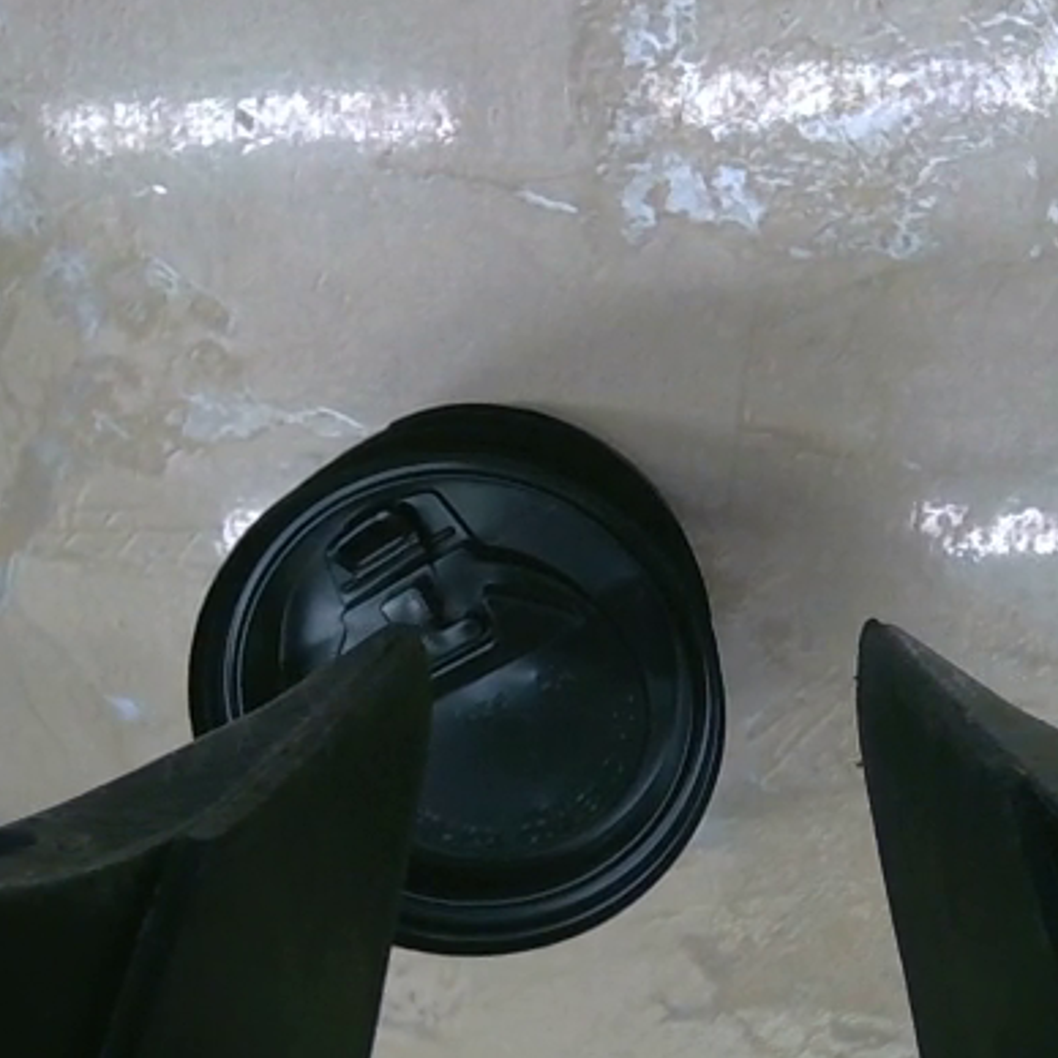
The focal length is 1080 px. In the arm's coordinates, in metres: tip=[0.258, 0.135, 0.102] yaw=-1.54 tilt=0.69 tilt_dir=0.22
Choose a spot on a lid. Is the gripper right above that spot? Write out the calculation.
Lid: at (494, 530)
Going straight down, the gripper lands at: (676, 580)
Offset right in the image ~ -0.034 m
Offset up in the image ~ 0.007 m
Image right, in the arm's axes = (cos(yaw), sin(yaw)) = (cos(-1.54), sin(-1.54)) = (0.031, -1.000)
Image up, in the arm's axes = (-sin(yaw), cos(yaw)) = (1.000, 0.031)
Move = offset right * image right + offset up * image up = -0.034 * (0.031, -1.000) + 0.007 * (1.000, 0.031) = (0.006, 0.034) m
Target = tip + move = (0.258, 0.135) + (0.006, 0.034) = (0.264, 0.169) m
Length of the move = sqrt(0.006**2 + 0.034**2) = 0.035 m
Lined up (within 0.02 m)? 0.035 >= 0.02, so no
